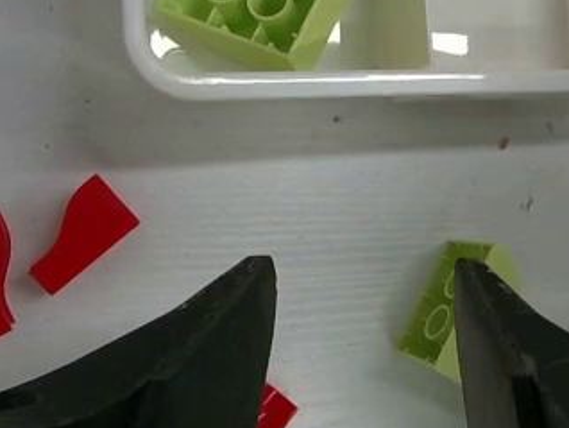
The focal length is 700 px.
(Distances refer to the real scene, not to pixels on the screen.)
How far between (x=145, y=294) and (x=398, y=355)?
0.301 feet

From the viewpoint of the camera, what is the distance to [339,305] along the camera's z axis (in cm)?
24.8

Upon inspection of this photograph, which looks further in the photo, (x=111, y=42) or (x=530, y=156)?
(x=530, y=156)

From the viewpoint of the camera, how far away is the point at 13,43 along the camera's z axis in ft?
0.72

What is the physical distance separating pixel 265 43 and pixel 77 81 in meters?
0.06

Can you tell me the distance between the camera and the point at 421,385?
0.26 m

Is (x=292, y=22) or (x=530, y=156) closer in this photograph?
(x=292, y=22)

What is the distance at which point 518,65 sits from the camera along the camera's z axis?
0.26m

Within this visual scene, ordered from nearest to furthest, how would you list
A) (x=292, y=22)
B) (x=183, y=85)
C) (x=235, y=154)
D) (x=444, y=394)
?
(x=183, y=85) → (x=292, y=22) → (x=235, y=154) → (x=444, y=394)

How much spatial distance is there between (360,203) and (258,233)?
0.126ft

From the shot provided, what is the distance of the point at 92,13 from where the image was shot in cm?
22.4

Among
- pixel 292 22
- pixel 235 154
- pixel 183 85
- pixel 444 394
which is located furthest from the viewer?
pixel 444 394

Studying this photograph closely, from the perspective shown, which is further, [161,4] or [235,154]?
[235,154]

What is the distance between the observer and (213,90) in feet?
0.57

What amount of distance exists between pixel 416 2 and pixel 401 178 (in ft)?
0.22

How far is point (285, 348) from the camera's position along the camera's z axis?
243mm

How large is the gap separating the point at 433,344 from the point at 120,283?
108 millimetres

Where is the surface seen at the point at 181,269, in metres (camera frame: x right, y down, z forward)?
(-0.032, 0.018, 0.233)

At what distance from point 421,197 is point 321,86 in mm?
92

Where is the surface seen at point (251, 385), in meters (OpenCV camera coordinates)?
(-0.006, 0.032, 0.132)

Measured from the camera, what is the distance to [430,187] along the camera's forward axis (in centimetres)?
25.7

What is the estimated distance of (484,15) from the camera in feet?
0.85

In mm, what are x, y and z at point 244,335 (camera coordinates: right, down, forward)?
(-7, 21, 125)
